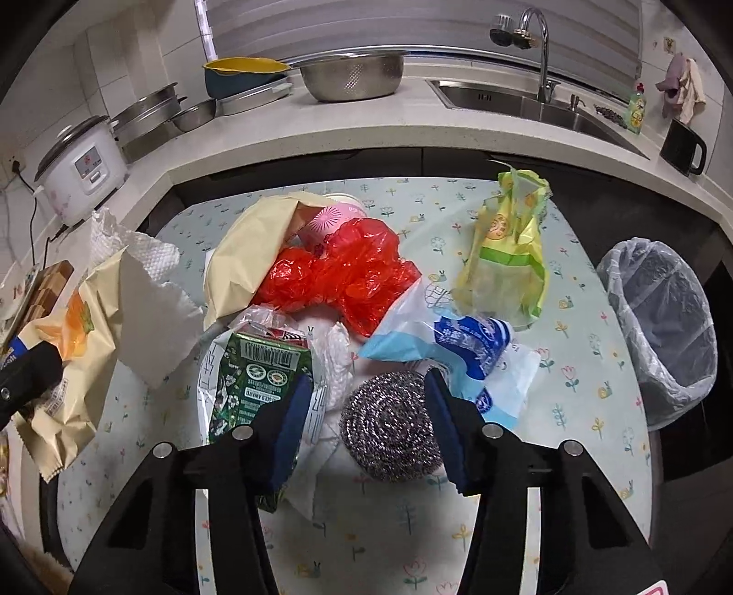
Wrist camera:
Distance from camera: which is greater, the surface at (233, 120) or the table at (587, 348)?
(a) the table at (587, 348) (b) the surface at (233, 120)
Answer:
b
In terms of depth, which comes first from the camera: the surface at (176, 405) or the steel scourer at (390, 433)?
(a) the steel scourer at (390, 433) (b) the surface at (176, 405)
Answer:
a
The surface at (397, 541) is how far from the camera?
(a) 5.5 inches (b) 3.1 inches
Answer:
a
Estimate depth: the surface at (257, 330).
(a) 5.8 inches (b) 11.1 inches
Answer:
a
Distance of the surface at (416, 166) from camera < 30 inches?
(a) No (b) Yes
Answer:
b
Which one is deeper in the image, the surface at (183, 240) or the surface at (208, 116)?
(a) the surface at (183, 240) (b) the surface at (208, 116)
Answer:
b
